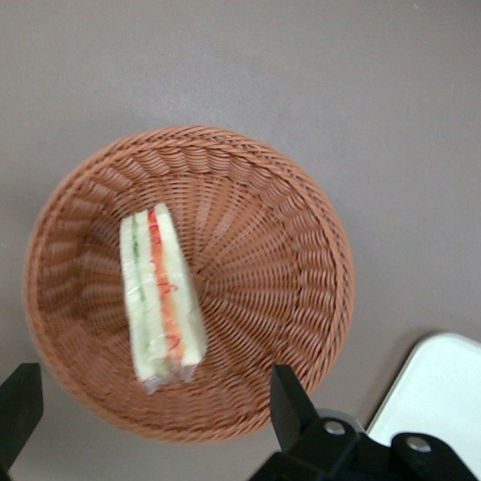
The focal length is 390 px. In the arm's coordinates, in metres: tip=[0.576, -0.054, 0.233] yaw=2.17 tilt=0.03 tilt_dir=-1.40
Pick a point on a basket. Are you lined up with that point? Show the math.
Basket: at (286, 201)
Where the gripper would land: (176, 285)
Gap right in the picture ≈ 0.095 m
Gap up in the picture ≈ 0.061 m
Picture right, in the arm's axes = (cos(yaw), sin(yaw)) = (cos(2.17), sin(2.17)) = (-0.564, 0.826)
Picture up, in the arm's axes = (-sin(yaw), cos(yaw)) = (-0.826, -0.564)
Move = gap right * picture right + gap up * picture up = 0.095 * (-0.564, 0.826) + 0.061 * (-0.826, -0.564) = (-0.104, 0.044) m
New position = tip + move = (0.576, -0.054) + (-0.104, 0.044) = (0.472, -0.010) m
Length of the move = sqrt((-0.104)^2 + 0.044^2) = 0.113 m
Lined up (within 0.02 m)? 0.113 >= 0.02, so no
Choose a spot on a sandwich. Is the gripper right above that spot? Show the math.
Sandwich: at (158, 296)
Where the gripper would land: (176, 285)
Gap right in the picture ≈ -0.015 m
Gap up in the picture ≈ -0.007 m
Picture right, in the arm's axes = (cos(yaw), sin(yaw)) = (cos(2.17), sin(2.17)) = (-0.564, 0.826)
Picture up, in the arm's axes = (-sin(yaw), cos(yaw)) = (-0.826, -0.564)
Move = gap right * picture right + gap up * picture up = -0.015 * (-0.564, 0.826) + (-0.007) * (-0.826, -0.564) = (0.014, -0.008) m
New position = tip + move = (0.576, -0.054) + (0.014, -0.008) = (0.590, -0.062) m
Length of the move = sqrt(0.014^2 + (-0.008)^2) = 0.016 m
Lined up (within 0.02 m)? 0.016 < 0.02, so yes
